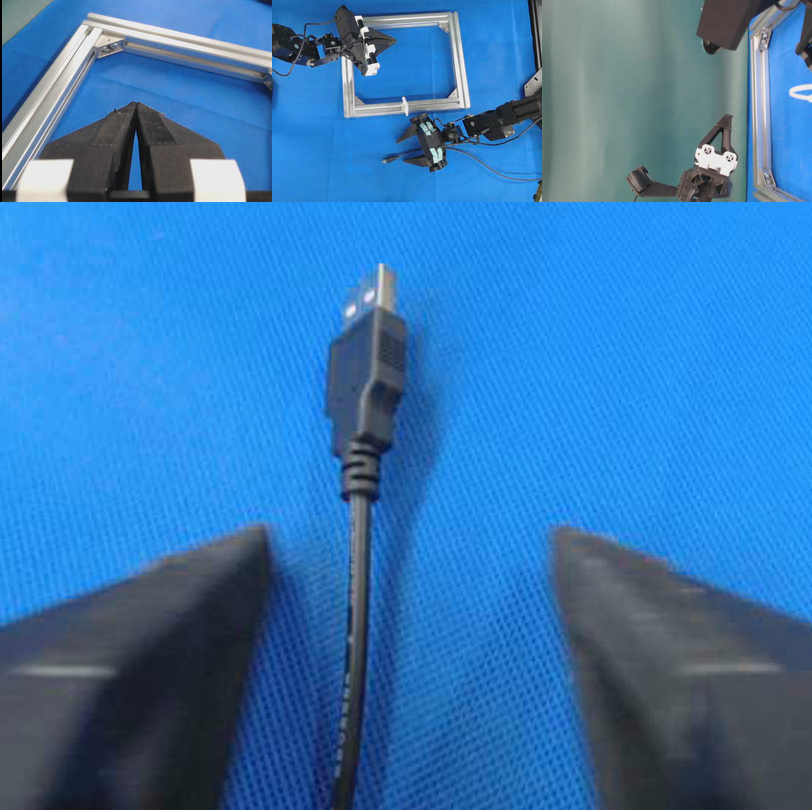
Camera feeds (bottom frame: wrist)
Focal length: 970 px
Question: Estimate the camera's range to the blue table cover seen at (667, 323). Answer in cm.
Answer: 17.5 centimetres

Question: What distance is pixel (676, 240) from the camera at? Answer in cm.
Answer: 18.4 centimetres

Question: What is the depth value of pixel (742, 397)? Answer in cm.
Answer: 16.8 centimetres

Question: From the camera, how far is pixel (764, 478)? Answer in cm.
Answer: 16.1 centimetres

